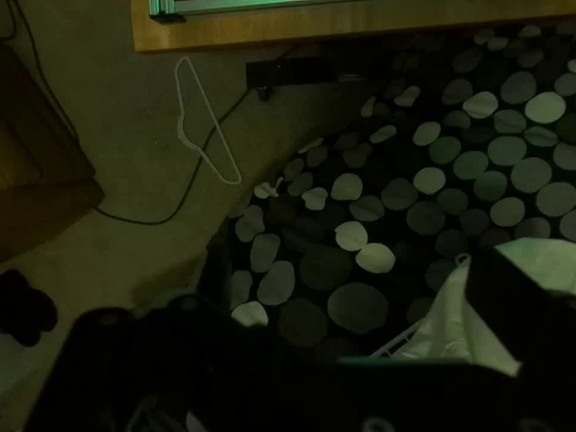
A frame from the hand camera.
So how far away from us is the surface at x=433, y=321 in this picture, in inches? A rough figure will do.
About 14 inches.
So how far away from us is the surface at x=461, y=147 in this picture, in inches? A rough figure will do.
About 25 inches.
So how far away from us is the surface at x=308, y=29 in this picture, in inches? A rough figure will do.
About 23 inches.
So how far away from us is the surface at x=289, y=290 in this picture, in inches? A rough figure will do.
About 28 inches.
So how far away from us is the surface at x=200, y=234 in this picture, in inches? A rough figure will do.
About 61 inches.
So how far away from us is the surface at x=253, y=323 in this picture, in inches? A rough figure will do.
About 29 inches.
